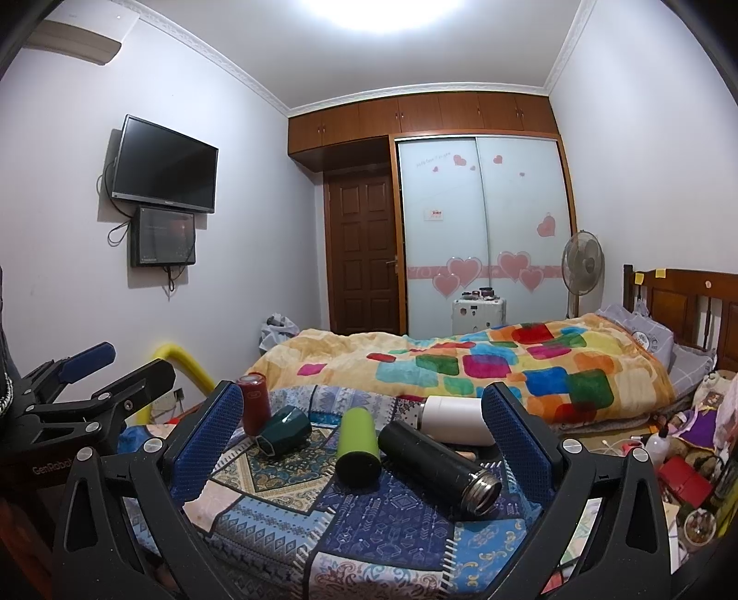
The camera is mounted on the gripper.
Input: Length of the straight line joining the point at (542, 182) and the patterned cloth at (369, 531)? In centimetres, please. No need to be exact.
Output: 251 centimetres
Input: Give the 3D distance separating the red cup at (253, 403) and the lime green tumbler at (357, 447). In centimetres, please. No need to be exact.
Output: 21 centimetres
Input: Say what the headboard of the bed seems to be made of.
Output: The headboard seems to be made of wood.
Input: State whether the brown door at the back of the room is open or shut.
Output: The brown door is shut.
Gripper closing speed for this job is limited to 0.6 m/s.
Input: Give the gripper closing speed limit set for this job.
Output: 0.6 m/s
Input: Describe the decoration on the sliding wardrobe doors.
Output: The pale doors are decorated with pink hearts and a pink horizontal band.
